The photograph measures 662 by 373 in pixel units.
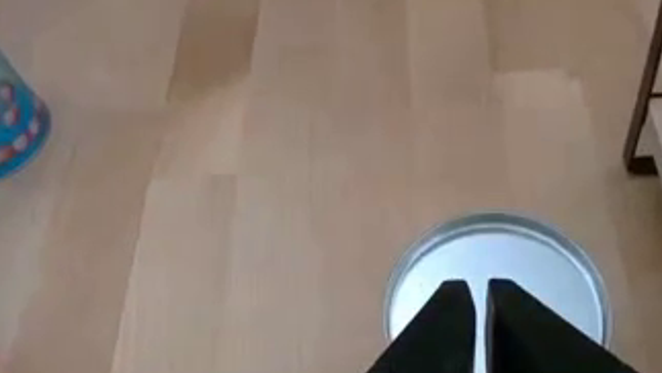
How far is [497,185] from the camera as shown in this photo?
330 millimetres

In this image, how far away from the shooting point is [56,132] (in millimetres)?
397

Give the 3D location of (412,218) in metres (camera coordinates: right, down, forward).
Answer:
(0.041, 0.016, 0.327)

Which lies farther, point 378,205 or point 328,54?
point 328,54

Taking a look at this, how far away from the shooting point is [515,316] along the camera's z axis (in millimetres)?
87

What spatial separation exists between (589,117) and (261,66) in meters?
0.191

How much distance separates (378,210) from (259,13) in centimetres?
16.8

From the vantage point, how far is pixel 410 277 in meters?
0.206

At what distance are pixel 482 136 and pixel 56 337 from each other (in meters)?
0.230

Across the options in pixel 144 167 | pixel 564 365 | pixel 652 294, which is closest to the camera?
pixel 564 365

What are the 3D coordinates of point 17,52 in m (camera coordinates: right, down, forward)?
(-0.194, -0.084, 0.439)

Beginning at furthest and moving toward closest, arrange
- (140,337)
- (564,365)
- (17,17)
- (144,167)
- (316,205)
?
(17,17) → (144,167) → (316,205) → (140,337) → (564,365)

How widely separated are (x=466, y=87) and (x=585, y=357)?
309mm

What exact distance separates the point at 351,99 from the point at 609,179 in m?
0.147

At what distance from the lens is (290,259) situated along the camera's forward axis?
1.070 ft

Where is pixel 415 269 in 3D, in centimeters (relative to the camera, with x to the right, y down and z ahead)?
(2.7, 2.6, 20.7)

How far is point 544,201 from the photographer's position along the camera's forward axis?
0.320m

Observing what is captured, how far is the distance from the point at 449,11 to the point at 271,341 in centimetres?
22.8

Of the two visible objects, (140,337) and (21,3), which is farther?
(21,3)

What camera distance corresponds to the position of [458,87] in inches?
14.56

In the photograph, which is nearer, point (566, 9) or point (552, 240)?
point (552, 240)

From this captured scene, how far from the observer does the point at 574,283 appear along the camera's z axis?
0.194 meters

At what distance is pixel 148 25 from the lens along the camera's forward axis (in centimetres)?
43.6
